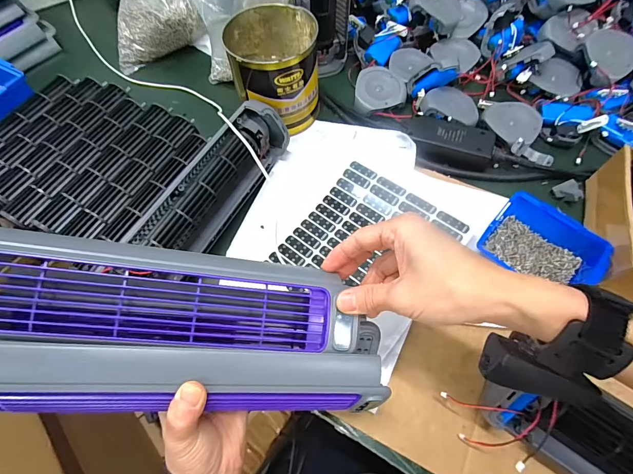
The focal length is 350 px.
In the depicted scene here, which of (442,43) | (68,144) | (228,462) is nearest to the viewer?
(228,462)

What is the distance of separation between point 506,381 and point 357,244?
0.473 feet

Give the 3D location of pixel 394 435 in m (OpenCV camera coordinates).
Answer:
(0.074, 0.189, 0.335)

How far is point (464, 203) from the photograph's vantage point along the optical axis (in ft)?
1.430

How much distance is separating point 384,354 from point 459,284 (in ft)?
0.553

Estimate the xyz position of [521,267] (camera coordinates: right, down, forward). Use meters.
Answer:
(0.231, 0.034, 0.402)

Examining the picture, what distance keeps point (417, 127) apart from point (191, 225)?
1.056ft

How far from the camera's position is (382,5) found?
586 mm

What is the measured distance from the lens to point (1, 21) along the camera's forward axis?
55.1cm

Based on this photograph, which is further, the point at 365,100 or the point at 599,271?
the point at 365,100

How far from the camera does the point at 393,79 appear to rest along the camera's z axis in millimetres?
522

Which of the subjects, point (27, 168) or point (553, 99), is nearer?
point (27, 168)

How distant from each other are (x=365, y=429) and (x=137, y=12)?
66.6cm

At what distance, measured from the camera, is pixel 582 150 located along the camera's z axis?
0.483 m

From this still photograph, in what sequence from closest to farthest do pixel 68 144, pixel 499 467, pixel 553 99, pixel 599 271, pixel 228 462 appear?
pixel 228 462 → pixel 499 467 → pixel 599 271 → pixel 68 144 → pixel 553 99

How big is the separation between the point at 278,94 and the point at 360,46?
0.655 ft

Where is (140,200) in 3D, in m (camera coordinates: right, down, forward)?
(-0.215, -0.045, 0.423)

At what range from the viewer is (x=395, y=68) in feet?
1.781

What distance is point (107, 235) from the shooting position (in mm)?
397

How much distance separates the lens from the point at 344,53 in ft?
1.865

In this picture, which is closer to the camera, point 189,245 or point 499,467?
point 499,467

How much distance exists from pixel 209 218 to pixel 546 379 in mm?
364

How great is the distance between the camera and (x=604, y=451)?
0.289 m
